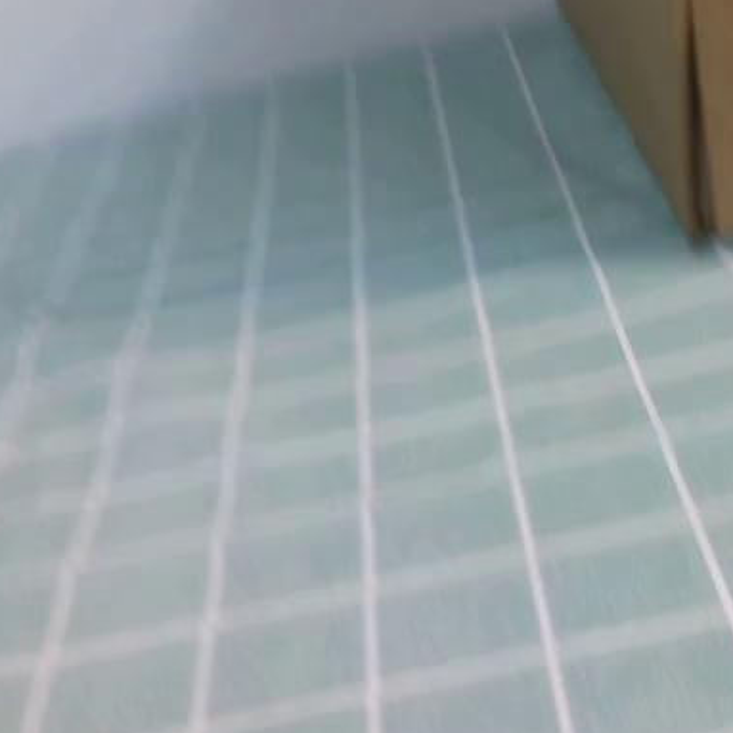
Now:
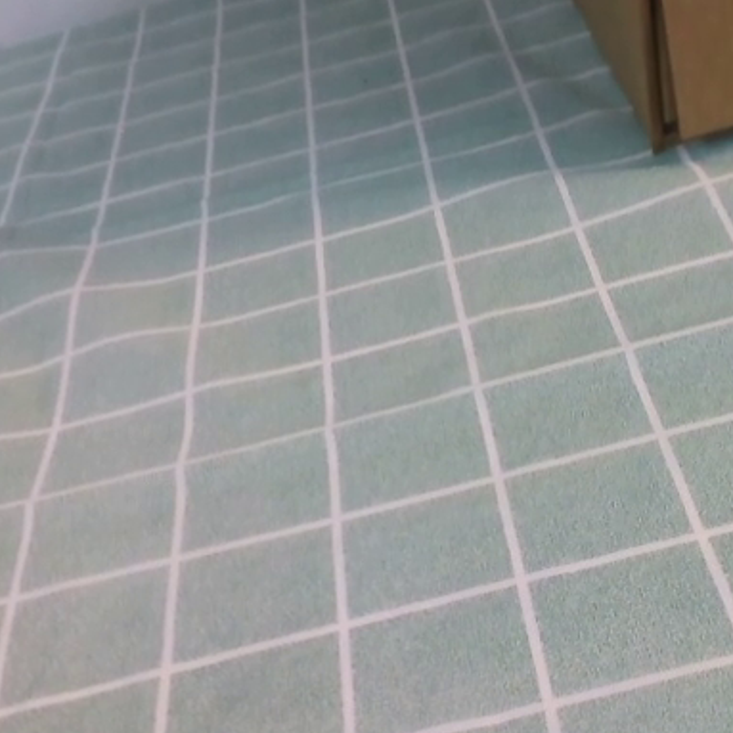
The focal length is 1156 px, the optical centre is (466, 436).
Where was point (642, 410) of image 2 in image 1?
[674, 489]
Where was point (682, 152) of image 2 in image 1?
[719, 247]
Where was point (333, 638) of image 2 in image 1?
[363, 706]
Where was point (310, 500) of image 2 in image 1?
[344, 569]
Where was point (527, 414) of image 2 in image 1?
[560, 491]
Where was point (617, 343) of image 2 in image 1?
[650, 424]
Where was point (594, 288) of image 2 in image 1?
[628, 370]
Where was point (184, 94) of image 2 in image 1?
[235, 181]
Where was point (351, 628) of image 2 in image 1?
[380, 696]
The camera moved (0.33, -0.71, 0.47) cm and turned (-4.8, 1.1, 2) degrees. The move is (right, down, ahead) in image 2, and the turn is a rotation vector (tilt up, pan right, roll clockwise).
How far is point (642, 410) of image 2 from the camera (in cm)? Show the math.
Same point in image 1: (674, 489)
Lens distortion: small
Without the rotation = (674, 489) rotated by (4.8, -1.1, -2) degrees = (651, 385)
Parallax in y = 385 - 410 = -25 px
Pixels from centre = 385 - 436 = -51 px
Depth = (focal length * move down - pixels from centre * move ahead) / parallax = (1156 * (-0.71) - (-51) * 0.47) / (-25) = (-820.76 - (-23.97)) / (-25) = -796.79 / (-25) = 31.9 cm
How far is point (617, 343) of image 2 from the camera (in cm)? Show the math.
Same point in image 1: (650, 424)
Lens distortion: small
Without the rotation = (650, 424) rotated by (4.8, -1.1, -2) degrees = (626, 321)
Parallax in y = 321 - 343 = -22 px
Pixels from centre = 321 - 436 = -115 px
Depth = (focal length * move down - pixels from centre * move ahead) / parallax = (1156 * (-0.71) - (-115) * 0.47) / (-22) = (-820.76 - (-54.05)) / (-22) = -766.71 / (-22) = 34.9 cm
